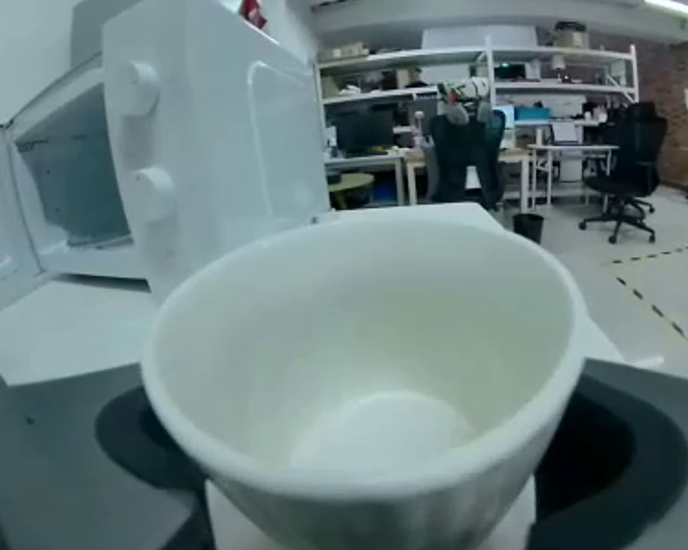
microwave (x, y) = (182, 169)
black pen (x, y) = not found
